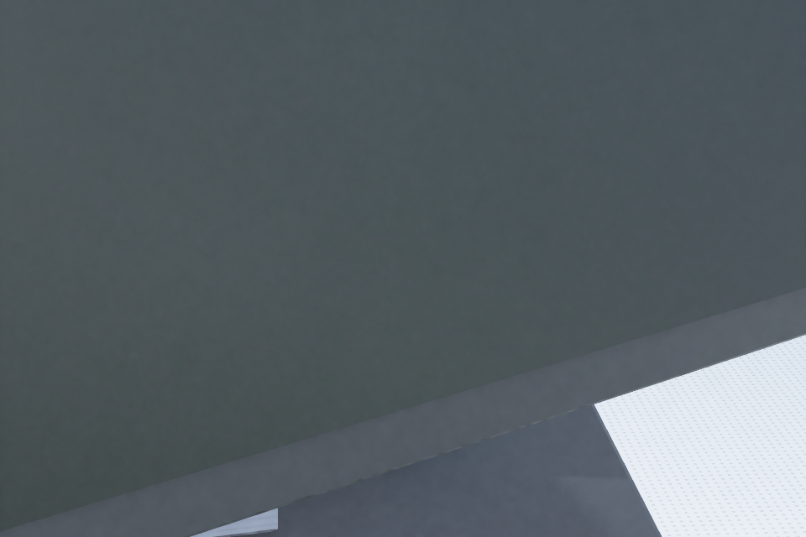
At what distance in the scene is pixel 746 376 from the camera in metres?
2.40

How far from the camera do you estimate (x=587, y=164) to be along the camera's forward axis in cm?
33.5

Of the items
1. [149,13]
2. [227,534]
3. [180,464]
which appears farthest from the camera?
[227,534]

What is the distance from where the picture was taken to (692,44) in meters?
0.35

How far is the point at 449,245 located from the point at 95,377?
0.236ft

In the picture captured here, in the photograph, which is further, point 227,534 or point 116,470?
point 227,534

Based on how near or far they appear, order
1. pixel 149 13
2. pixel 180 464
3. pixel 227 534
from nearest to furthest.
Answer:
1. pixel 149 13
2. pixel 180 464
3. pixel 227 534

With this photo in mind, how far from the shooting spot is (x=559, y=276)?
338 mm

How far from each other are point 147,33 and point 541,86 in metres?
0.08

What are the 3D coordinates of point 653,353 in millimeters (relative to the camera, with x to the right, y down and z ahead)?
(50, 17, 363)

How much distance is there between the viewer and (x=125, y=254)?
274mm

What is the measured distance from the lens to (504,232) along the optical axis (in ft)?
1.07

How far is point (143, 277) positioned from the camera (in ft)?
0.91

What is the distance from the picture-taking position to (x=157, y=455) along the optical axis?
287 millimetres

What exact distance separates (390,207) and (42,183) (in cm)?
6.7

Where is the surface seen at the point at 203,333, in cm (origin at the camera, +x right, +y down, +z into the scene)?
(-3.1, 1.0, 28.7)

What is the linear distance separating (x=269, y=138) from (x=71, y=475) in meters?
0.06

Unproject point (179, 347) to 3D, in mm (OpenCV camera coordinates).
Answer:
(-35, 12, 285)

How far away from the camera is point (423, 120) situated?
306mm

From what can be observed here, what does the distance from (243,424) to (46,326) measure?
0.141ft

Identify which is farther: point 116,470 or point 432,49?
point 432,49

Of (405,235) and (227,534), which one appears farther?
(227,534)

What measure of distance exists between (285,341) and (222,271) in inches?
0.75
